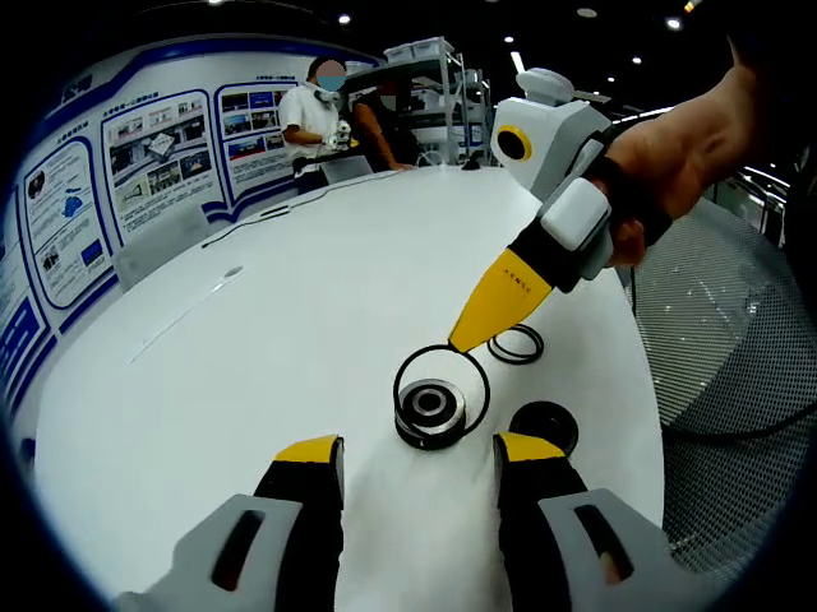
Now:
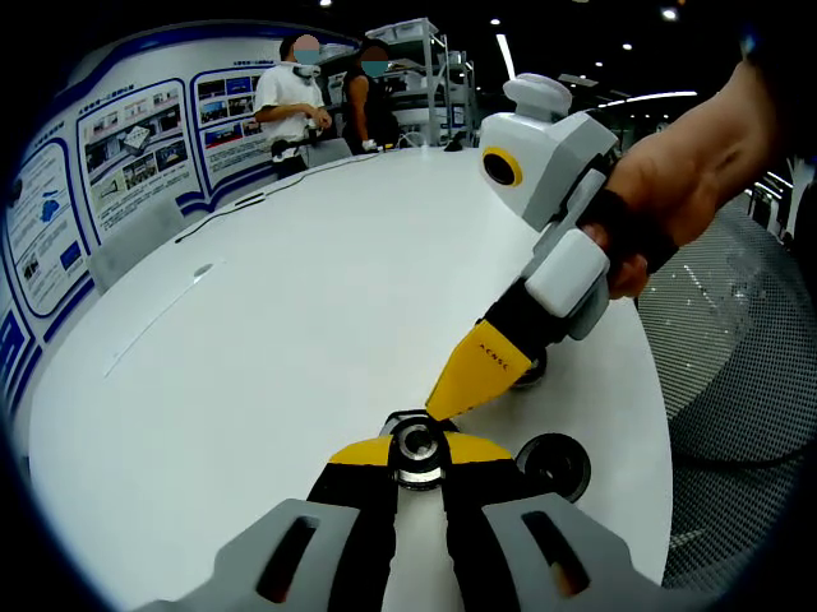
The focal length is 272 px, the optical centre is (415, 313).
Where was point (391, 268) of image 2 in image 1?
[409, 273]
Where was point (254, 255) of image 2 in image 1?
[283, 260]
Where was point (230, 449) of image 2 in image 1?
[258, 416]
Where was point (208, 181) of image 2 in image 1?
[231, 192]
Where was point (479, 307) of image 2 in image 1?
hidden
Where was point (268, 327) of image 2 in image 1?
[299, 318]
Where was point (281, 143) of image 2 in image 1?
[302, 159]
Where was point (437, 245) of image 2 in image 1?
[451, 254]
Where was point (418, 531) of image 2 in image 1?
[424, 483]
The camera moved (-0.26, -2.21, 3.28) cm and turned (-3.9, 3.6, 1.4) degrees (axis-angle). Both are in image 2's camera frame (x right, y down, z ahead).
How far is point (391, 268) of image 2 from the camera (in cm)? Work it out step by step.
Match in image 1: (409, 273)
Lens distortion: small
With the camera's turn undone = (409, 273) rotated by (3.9, -3.6, -1.4) degrees = (390, 254)
Disparity in y = 254 - 268 = -14 px
Pixels from centre = 254 - 313 = -59 px
Depth = (focal length × move down - pixels from centre × move ahead) / disparity = (272 × (-2.21) - (-59) × 3.28) / (-14) = (-601.12 - (-193.52)) / (-14) = -407.6 / (-14) = 29.1 cm
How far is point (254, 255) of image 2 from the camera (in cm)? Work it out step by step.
Match in image 1: (283, 260)
Lens distortion: too large to triangulate
Estimated depth ≈ 36.5 cm
